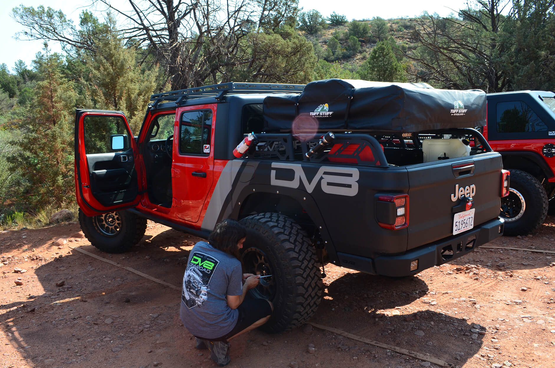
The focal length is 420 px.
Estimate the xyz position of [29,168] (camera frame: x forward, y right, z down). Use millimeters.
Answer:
(9413, -5646, -358)

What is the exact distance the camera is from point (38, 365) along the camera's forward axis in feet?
10.6

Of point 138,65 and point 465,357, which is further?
point 138,65

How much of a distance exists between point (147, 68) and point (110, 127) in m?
6.98

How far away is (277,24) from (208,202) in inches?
514

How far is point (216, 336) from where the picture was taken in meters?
3.02

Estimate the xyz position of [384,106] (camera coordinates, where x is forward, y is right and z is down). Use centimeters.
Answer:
(314, 80, -58)

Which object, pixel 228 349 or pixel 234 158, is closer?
pixel 228 349

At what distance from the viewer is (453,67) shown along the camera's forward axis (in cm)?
1538

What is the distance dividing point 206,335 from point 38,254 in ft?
14.0

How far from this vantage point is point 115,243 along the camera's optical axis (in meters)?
5.80

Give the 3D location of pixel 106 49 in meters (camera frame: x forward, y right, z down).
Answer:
(10.00, -4.13, -3.25)

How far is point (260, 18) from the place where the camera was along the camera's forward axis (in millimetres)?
15242

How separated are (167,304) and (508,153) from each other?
17.4 ft

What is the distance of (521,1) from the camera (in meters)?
13.8

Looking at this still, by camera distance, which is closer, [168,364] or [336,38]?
[168,364]

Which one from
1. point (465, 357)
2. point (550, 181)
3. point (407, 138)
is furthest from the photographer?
point (550, 181)

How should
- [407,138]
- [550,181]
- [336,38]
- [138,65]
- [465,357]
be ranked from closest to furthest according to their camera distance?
[465,357], [407,138], [550,181], [138,65], [336,38]

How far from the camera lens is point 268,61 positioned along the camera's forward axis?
14.5 metres

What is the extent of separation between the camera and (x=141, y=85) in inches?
427

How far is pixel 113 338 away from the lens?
11.9 ft

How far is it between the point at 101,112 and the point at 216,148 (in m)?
1.81

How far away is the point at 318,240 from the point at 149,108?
9.88 feet
